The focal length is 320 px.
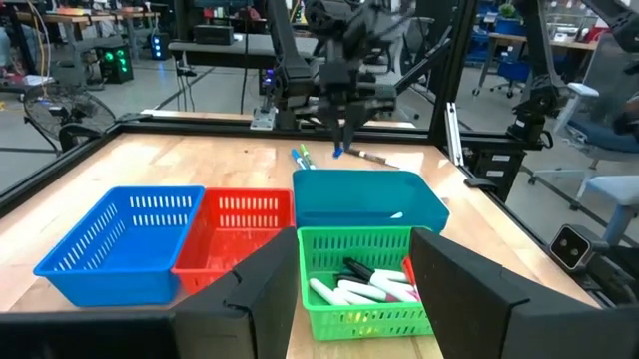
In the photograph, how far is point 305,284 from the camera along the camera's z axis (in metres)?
0.292

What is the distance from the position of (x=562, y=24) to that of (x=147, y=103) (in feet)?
15.240

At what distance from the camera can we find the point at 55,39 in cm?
365.5

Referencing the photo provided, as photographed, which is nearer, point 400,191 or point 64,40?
point 400,191

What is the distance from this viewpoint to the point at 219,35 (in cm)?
104.9

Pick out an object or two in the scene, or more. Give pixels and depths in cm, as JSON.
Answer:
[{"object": "green basket", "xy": [364, 248], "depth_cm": 37.0}]

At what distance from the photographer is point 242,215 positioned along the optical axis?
427mm

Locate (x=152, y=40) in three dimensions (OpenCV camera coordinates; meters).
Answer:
(-2.528, -2.120, 4.772)

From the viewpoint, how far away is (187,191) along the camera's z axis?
1.341ft

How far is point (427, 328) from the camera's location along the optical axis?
301 mm

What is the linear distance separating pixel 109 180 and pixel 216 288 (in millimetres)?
565

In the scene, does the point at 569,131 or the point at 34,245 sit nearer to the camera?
the point at 34,245

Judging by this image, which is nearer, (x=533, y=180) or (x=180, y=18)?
(x=180, y=18)

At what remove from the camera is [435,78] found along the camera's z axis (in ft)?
2.388

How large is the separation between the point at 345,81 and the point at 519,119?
1.837 ft

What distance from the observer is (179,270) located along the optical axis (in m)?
0.289

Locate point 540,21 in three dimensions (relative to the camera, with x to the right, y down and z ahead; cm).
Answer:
(48.1, -35.5, 70.3)

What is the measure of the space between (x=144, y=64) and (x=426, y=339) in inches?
232.42
